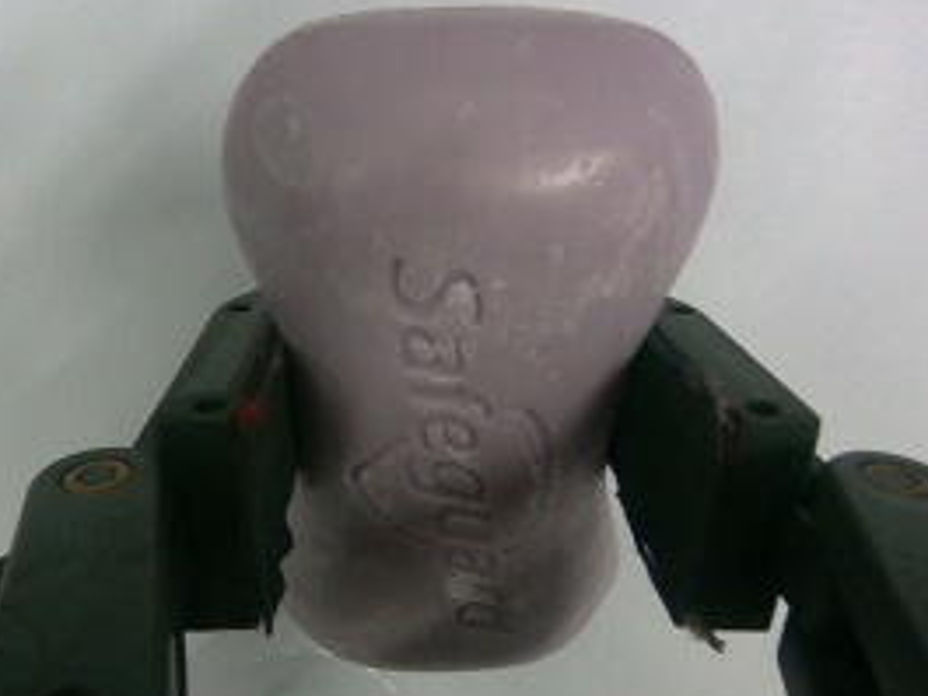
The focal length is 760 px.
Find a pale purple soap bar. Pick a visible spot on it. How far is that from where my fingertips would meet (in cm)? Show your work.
Where the fingertips would meet: at (446, 376), depth ~ 11.4 cm
Pale purple soap bar: at (471, 155), depth ~ 6.9 cm
Forward = object depth - fingertip depth = 6.9 - 11.4 = -4.5 cm
Right of the fingertips ~ -0.2 cm
Down from the fingertips ~ -2.3 cm
Straight-line distance = sqrt(forward**2 + right**2 + down**2) = sqrt((-4.5)**2 + (-0.2)**2 + (-2.3)**2) = 5.1 cm
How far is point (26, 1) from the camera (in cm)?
14.2
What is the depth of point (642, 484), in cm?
9.0
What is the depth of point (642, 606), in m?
0.145
